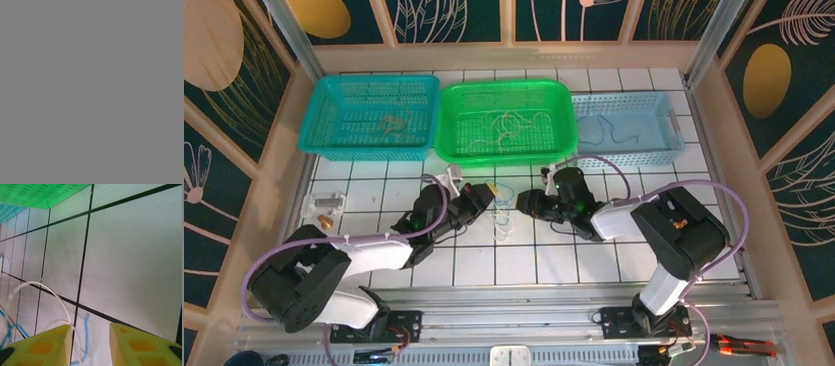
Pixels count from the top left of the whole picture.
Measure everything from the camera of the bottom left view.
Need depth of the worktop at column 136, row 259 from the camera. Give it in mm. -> 113
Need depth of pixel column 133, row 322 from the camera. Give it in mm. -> 110
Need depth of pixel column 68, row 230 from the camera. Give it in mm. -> 187
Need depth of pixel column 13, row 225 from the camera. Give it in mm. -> 396
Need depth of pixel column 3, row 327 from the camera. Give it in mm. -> 394
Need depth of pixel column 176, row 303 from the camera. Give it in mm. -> 90
